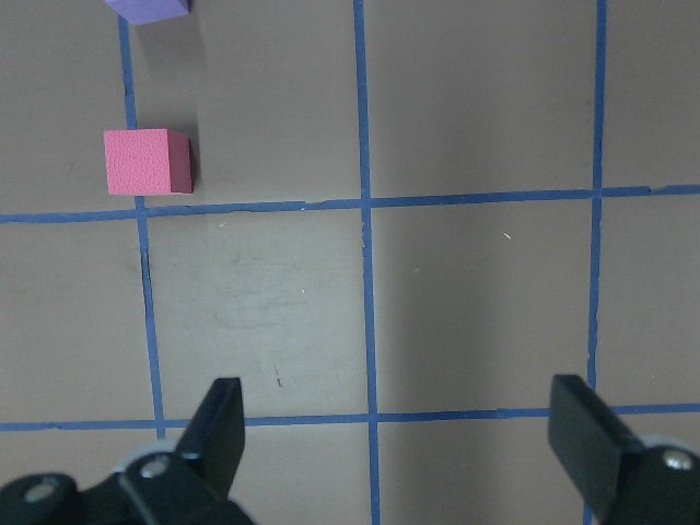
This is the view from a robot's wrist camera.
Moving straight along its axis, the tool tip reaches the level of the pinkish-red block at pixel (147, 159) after 0.331 meters.
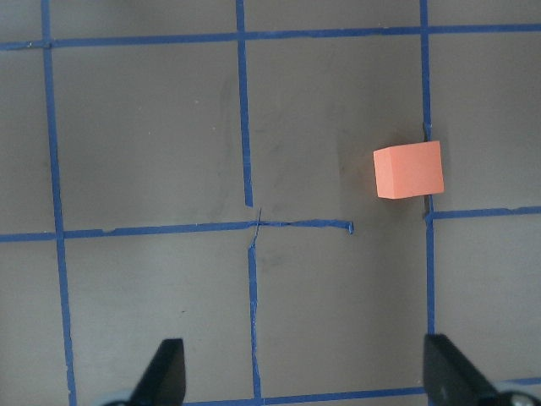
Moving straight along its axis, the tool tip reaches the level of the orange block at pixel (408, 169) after 0.302 meters.
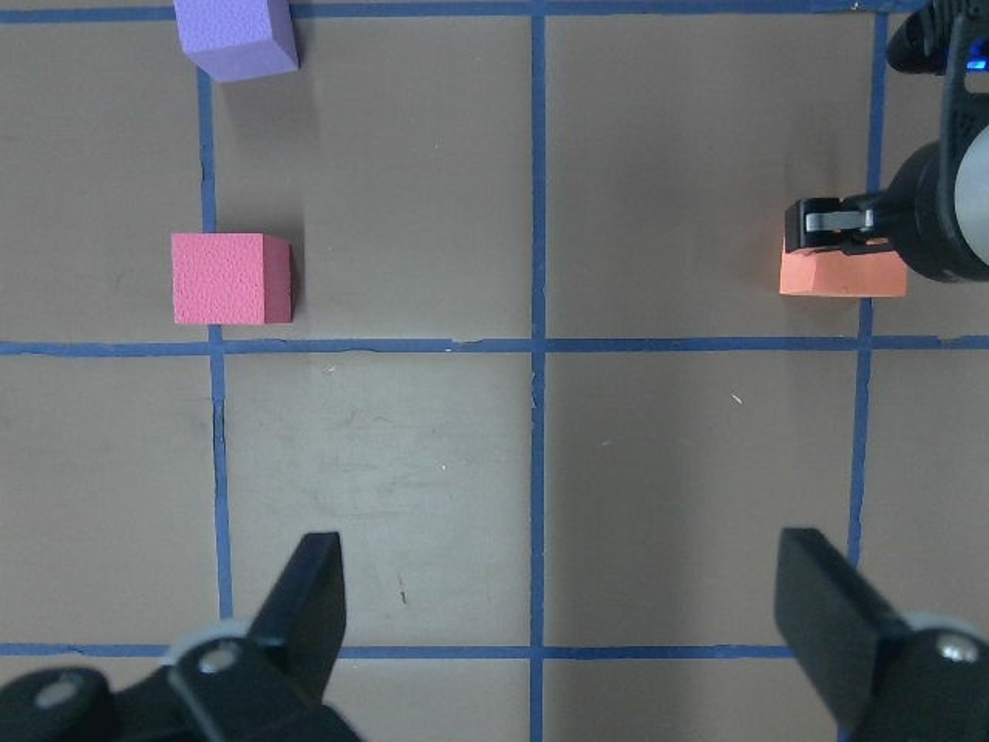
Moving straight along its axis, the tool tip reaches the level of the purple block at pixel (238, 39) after 0.331 meters.
